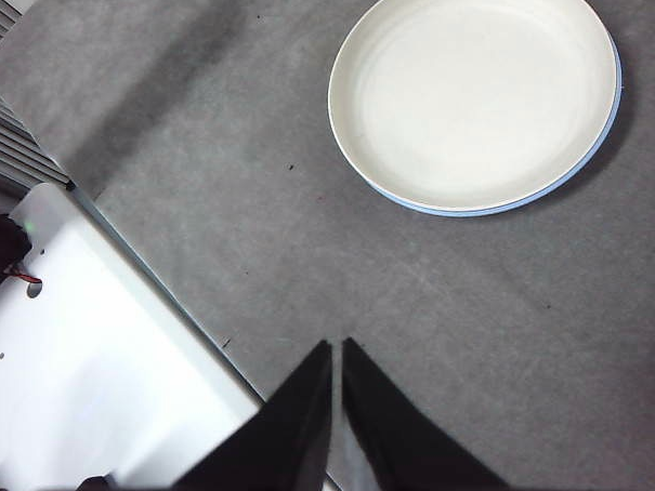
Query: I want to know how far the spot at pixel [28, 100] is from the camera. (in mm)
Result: ~581 mm
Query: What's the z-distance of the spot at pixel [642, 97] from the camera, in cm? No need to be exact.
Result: ~34 cm
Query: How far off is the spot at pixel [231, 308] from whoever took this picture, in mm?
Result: ~399 mm
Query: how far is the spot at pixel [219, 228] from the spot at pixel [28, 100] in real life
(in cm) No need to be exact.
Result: ~34 cm
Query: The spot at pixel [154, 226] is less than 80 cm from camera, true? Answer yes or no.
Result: yes
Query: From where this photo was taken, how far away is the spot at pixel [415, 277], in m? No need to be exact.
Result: ~0.35 m
